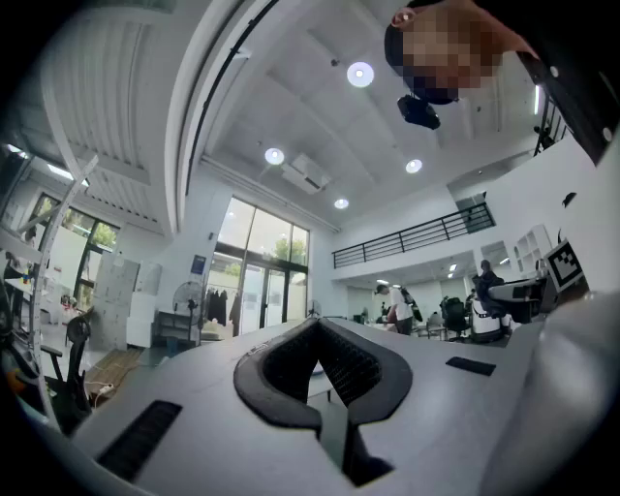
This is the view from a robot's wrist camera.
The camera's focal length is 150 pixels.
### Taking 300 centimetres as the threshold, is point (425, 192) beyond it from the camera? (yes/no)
Yes

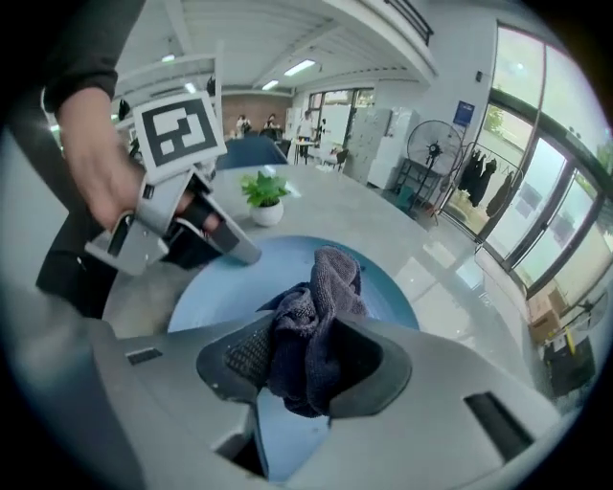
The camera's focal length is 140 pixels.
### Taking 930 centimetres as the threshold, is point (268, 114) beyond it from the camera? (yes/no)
No

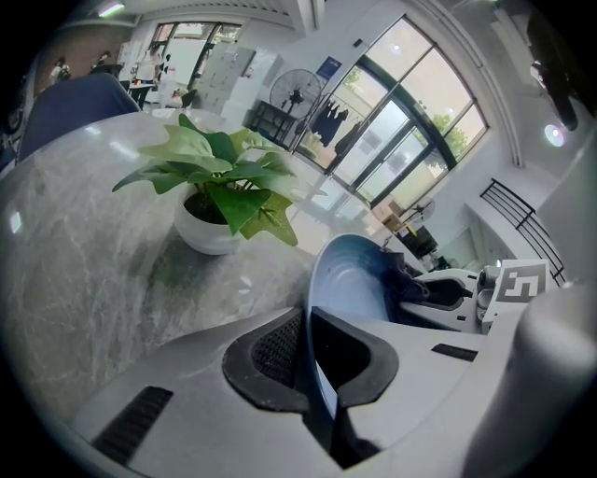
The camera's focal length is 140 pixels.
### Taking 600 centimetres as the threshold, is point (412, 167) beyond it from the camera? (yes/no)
No

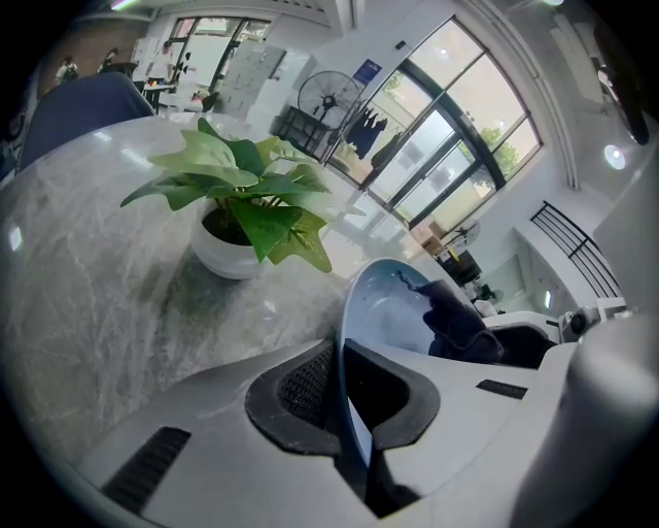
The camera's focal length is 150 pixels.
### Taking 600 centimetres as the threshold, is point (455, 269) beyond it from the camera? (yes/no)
No

